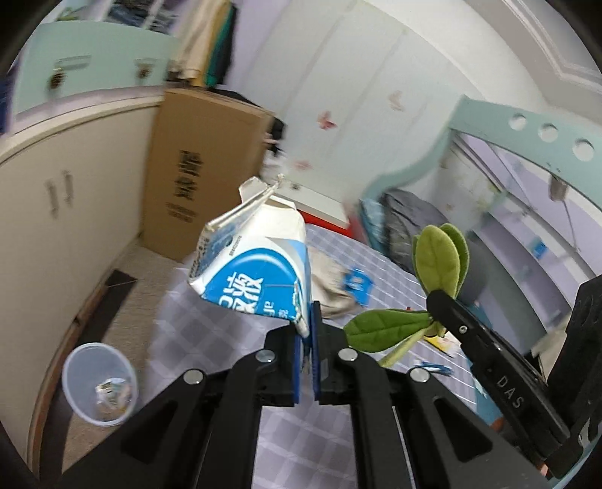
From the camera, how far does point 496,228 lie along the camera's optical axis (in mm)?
1493

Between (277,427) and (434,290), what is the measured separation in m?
0.18

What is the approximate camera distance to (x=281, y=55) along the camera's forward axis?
106.8cm

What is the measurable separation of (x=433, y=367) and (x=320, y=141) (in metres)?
1.47

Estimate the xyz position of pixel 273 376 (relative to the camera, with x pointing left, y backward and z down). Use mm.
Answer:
(10, -70, 42)

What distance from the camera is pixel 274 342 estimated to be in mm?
85

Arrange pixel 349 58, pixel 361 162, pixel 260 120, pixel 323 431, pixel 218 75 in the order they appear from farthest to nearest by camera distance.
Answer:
1. pixel 361 162
2. pixel 349 58
3. pixel 218 75
4. pixel 260 120
5. pixel 323 431

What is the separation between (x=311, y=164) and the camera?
1530 mm

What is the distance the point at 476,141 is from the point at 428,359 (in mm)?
1785

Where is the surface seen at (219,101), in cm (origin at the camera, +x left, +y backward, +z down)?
(31.8, -71.6, -57.6)

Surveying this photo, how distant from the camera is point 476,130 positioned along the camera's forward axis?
3.234 feet

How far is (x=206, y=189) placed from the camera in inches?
35.19

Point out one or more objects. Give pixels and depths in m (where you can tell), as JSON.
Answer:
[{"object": "big cardboard box", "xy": [203, 173], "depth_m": 0.848}, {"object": "clear plastic bin", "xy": [100, 383]}]

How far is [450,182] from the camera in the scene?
1.54 meters

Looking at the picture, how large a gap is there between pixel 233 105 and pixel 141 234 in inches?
33.37

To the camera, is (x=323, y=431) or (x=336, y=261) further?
(x=336, y=261)

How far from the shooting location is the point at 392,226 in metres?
1.27

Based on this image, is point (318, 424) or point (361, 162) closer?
point (318, 424)
